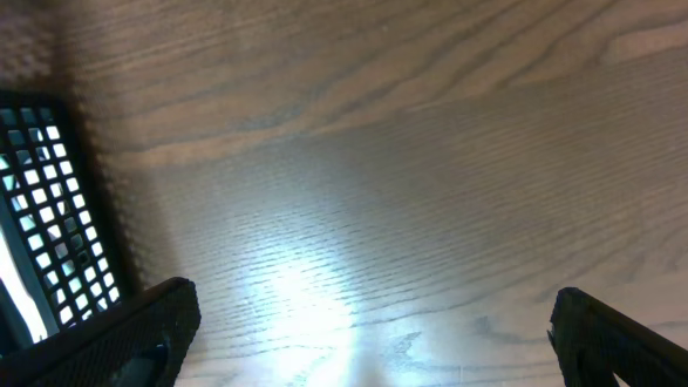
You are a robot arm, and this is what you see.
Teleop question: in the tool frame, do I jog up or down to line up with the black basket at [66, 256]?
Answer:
Down.
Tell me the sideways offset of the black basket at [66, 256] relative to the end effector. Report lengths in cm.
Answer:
Left: 19.5 cm.
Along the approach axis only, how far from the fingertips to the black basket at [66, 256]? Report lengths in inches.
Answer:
4.9 in.
